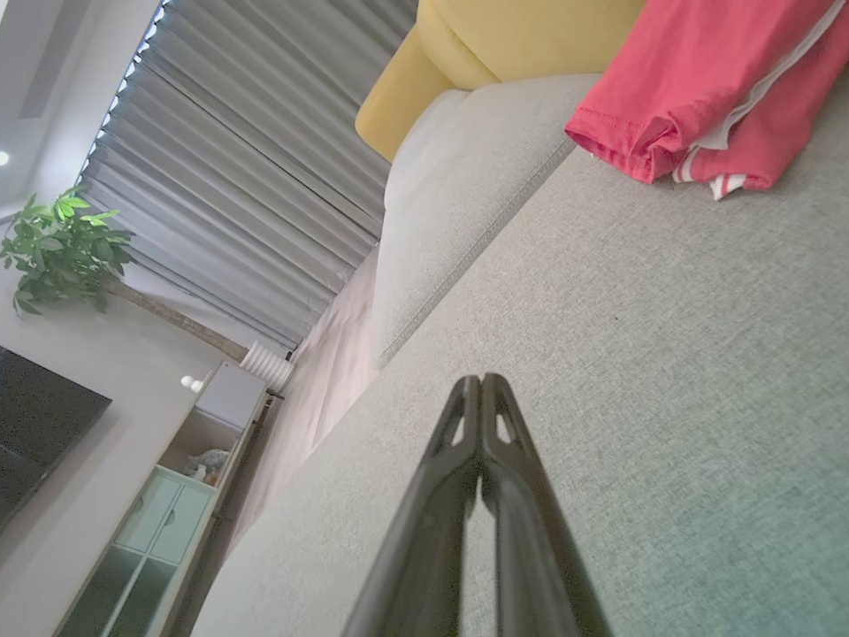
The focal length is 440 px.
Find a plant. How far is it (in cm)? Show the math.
Location: (60, 248)
Opposite edges: (29, 313), (90, 212)
Apparent size = √((90 − 29)² + (313 − 212)²) = 118 px
Real size ≈ 75.6 cm
Distance = focal length × real size / apparent size = 440 × 75.6 / 118 = 281.9 cm
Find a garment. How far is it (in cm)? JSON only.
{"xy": [724, 79], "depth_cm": 17.8}
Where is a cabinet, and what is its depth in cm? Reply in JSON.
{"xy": [177, 496], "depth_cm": 213.1}
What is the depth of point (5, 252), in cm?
257.1
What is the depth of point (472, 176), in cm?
67.2
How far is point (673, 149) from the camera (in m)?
0.192
